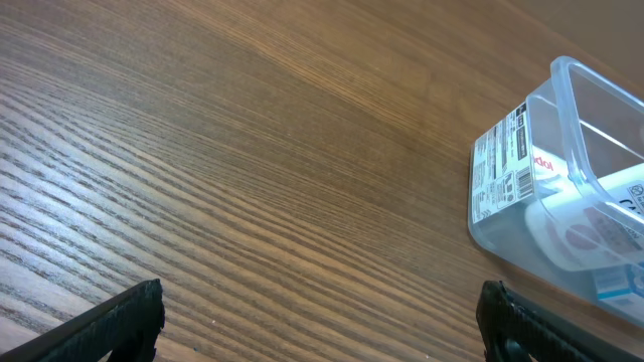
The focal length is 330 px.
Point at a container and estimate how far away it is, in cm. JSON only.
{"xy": [555, 215], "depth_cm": 20.0}
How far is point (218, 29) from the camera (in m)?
0.262
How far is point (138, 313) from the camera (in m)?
0.082
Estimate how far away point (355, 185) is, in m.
0.240
